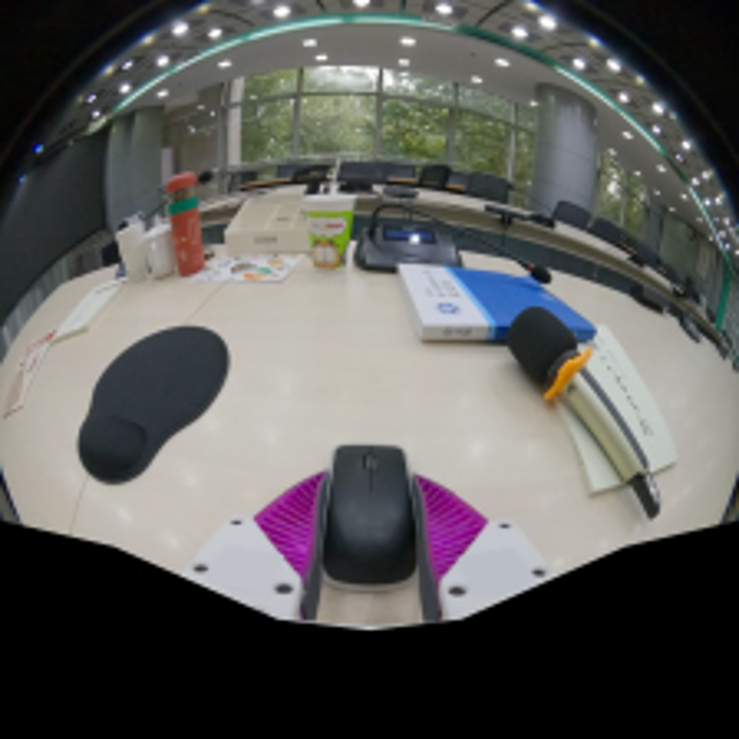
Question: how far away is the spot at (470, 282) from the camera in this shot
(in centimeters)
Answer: I'd say 43.0 cm.

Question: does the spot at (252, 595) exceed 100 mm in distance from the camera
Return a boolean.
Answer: False

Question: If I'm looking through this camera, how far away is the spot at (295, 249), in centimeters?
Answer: Roughly 55.9 cm.

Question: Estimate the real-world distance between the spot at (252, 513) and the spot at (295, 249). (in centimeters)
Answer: approx 52.9 cm

